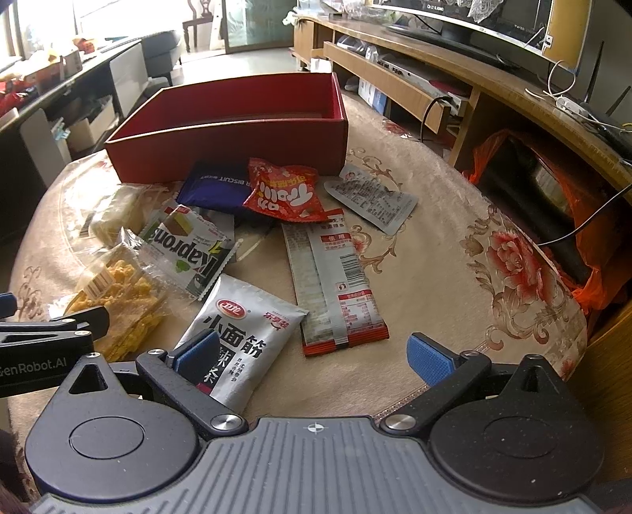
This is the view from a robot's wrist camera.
Measured from the camera, the red open box at (229,135) is 26.4 cm away.
Of the round table at (435,277) and the wooden TV cabinet at (494,91), the one with the larger depth is the wooden TV cabinet.
Along the camera's viewing axis, the blue biscuit pack at (217,186) is 26.0 cm out.
The depth of the grey sachet at (371,202) is 27.5 cm.
Taking depth into account, the wooden TV cabinet at (494,91) and the round table at (435,277) are 30.9 cm apart.
The depth of the long silver-red strip at (336,285) is 22.1 cm.
Between the silver Chinese-lettered packet at (241,328) and the red bag at (284,194), the one that comes first in depth is the silver Chinese-lettered packet.
In this photo, of the spot at pixel (141,76) and the spot at pixel (422,310), the more distant one is the spot at pixel (141,76).
